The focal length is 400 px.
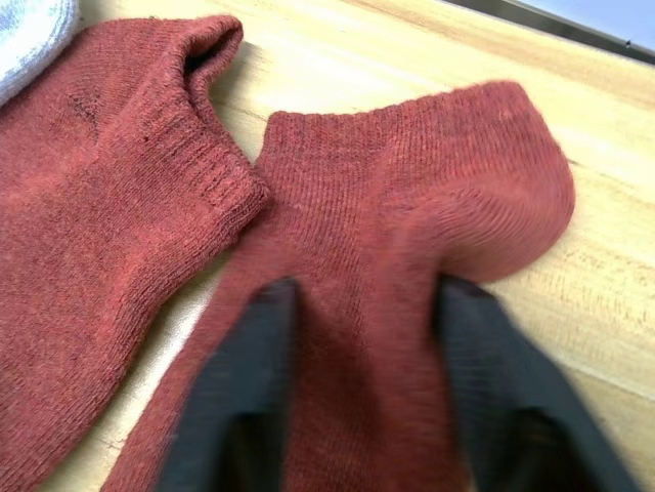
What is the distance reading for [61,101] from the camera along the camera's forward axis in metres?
0.122

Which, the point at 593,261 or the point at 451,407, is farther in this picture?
the point at 593,261

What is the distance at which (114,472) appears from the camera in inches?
3.44

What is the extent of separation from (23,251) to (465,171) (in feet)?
0.387

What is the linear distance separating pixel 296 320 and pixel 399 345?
0.077 ft

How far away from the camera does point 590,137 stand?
0.127m

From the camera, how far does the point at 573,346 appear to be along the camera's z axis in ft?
0.337

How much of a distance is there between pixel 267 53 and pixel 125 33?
0.152ft

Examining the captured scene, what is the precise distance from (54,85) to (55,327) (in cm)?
7.7

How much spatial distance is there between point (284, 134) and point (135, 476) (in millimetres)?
96

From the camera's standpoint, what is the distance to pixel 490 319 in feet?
0.239

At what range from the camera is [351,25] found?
14.7cm

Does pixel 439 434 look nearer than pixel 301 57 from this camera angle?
Yes

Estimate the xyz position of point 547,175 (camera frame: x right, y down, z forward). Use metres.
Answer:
(0.055, -0.017, 0.099)

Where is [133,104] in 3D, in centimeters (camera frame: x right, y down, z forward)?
(-5.4, -3.8, 10.9)

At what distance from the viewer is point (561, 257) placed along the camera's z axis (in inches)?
4.35

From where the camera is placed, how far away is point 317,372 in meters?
0.091

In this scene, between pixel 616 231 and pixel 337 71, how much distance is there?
10.2 cm

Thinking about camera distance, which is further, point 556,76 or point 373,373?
point 556,76

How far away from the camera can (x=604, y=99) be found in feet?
0.434

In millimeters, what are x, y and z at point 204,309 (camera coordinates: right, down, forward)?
(-31, 17, 98)
